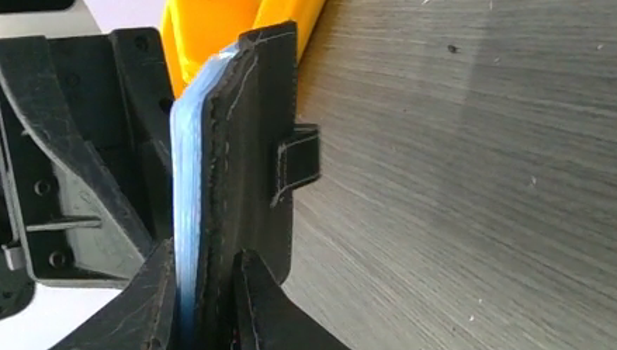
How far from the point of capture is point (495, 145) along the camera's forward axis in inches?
10.01

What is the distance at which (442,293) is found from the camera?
0.275m

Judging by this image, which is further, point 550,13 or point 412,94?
point 412,94

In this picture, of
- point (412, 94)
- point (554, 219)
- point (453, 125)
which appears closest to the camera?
point (554, 219)

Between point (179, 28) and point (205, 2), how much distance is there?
0.059 meters

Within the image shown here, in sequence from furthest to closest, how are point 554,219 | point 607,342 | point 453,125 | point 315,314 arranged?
point 315,314 > point 453,125 > point 554,219 > point 607,342

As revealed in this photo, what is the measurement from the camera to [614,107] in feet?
0.678

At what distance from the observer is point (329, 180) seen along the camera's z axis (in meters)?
0.384

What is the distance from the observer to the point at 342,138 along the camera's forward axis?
1.226ft

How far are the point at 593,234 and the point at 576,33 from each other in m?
0.069

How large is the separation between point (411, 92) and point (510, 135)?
7.5cm

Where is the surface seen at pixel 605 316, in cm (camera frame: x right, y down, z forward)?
(9.1, 4.4, 20.2)

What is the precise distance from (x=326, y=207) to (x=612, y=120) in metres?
0.198

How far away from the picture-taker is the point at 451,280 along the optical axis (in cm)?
26.9

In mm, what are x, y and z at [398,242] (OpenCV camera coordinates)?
(43, 33, 308)

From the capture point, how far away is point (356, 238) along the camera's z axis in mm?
347

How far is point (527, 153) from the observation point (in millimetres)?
237

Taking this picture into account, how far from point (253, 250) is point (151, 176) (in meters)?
0.103

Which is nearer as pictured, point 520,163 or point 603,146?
point 603,146

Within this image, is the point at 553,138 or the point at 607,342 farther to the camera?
the point at 553,138

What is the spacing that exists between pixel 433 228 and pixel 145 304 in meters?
0.206

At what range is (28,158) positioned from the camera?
0.758 ft

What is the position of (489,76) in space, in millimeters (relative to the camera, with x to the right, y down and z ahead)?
(73, -40, 261)
